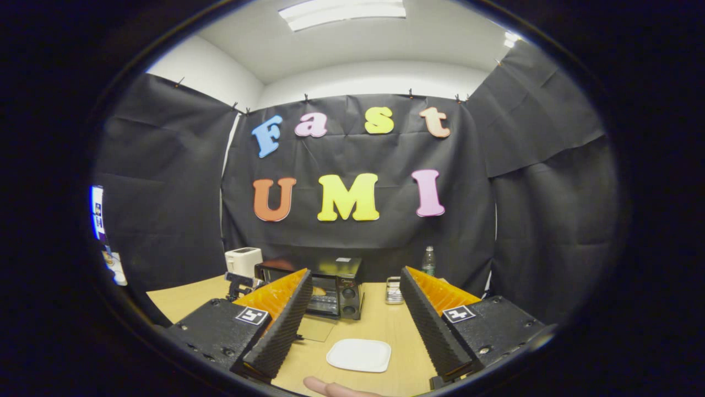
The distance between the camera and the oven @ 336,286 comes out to 17.6 inches.
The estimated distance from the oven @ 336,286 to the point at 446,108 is 57.7 inches.
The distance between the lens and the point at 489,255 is 30.9 inches.
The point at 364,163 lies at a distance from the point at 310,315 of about 37.4 inches.
